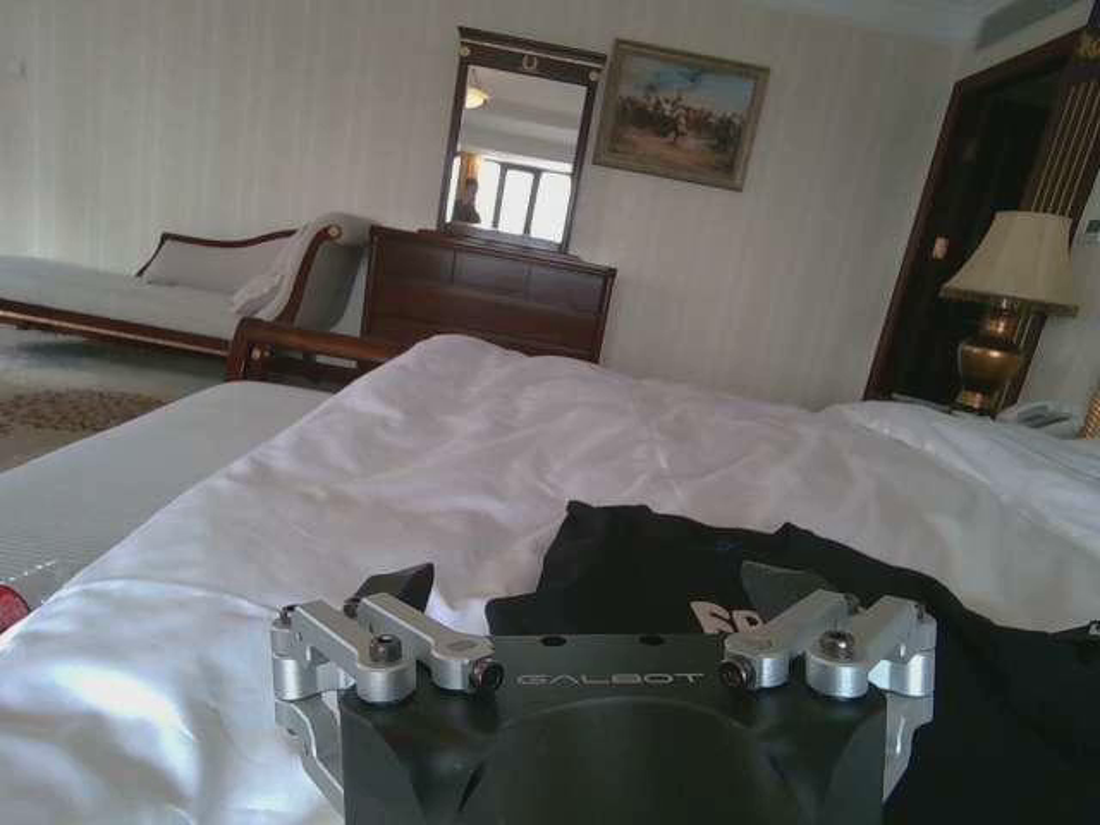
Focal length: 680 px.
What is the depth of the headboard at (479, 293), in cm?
318.5
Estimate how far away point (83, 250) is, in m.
3.537
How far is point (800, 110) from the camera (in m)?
3.427
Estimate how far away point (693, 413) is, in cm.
136.0
